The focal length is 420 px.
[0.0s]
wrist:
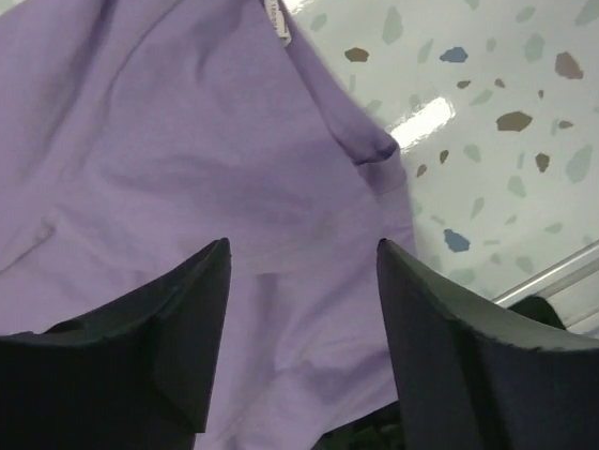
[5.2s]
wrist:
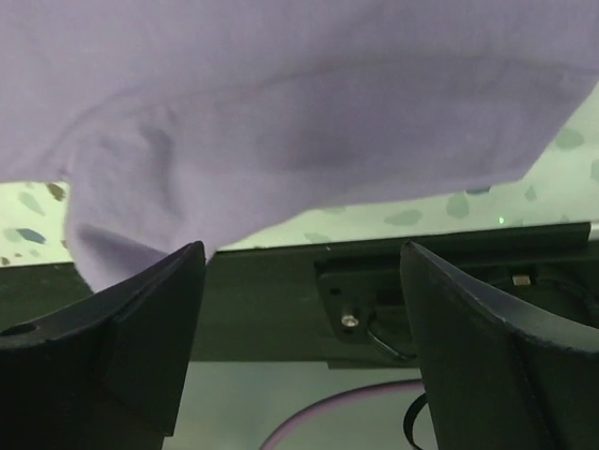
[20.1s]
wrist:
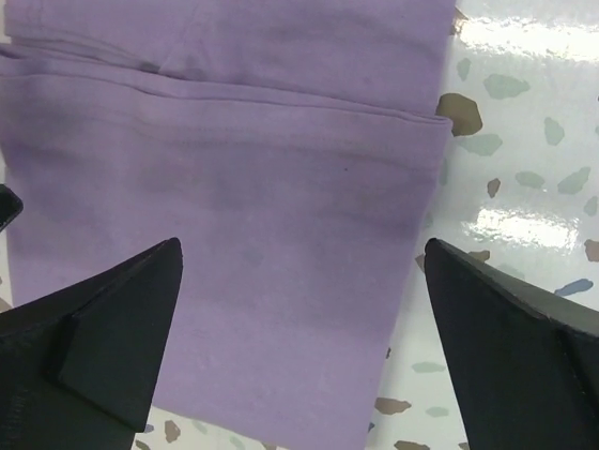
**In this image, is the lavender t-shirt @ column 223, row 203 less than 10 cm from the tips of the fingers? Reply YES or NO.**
YES.

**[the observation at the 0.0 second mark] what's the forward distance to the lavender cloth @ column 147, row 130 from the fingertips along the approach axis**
~12.3 cm.

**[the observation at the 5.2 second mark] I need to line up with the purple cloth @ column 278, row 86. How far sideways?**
1.0 cm to the left.

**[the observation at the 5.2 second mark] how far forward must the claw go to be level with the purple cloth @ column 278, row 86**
~5.4 cm.

